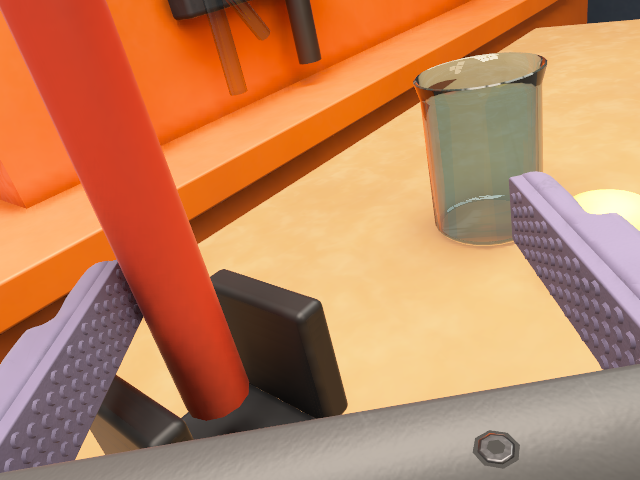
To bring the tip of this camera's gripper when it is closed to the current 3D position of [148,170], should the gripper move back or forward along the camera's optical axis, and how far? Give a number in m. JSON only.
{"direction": "back", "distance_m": 0.021}

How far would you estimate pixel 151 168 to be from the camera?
133 millimetres

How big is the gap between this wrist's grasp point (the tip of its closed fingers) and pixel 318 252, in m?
0.377

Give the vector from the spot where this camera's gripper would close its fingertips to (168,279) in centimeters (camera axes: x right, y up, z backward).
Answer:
(-4.0, -0.8, 1.0)

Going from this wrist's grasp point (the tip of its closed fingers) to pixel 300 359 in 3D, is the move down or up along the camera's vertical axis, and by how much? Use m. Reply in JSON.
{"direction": "down", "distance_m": 0.037}

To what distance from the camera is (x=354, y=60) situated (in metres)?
1.333

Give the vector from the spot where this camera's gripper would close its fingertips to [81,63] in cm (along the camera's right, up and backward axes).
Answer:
(-5.1, 4.1, 3.6)

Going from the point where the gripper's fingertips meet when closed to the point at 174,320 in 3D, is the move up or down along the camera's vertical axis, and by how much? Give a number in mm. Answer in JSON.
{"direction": "down", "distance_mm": 20}

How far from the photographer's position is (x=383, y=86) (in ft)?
3.703

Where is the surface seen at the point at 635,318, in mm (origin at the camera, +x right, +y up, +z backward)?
(52, -13, -86)

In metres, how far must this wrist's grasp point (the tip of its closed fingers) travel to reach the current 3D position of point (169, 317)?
0.045

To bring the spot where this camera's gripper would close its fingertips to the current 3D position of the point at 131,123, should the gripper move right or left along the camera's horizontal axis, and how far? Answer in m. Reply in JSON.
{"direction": "left", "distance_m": 0.044}

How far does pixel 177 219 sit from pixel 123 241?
0.58 inches

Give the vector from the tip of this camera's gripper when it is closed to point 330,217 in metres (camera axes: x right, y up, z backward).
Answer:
(0.013, 0.028, -0.440)

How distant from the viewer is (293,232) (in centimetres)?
58.0

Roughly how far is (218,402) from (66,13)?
114mm

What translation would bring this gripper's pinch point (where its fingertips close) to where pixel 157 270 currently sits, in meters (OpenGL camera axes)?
(-0.042, -0.006, 0.012)

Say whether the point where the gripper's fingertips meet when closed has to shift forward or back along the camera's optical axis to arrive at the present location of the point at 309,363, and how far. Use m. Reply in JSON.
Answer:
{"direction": "forward", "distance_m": 0.020}

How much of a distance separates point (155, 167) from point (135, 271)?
29mm

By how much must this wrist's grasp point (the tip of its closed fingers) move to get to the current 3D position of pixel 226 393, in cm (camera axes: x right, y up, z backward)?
(-2.8, -4.6, -1.3)
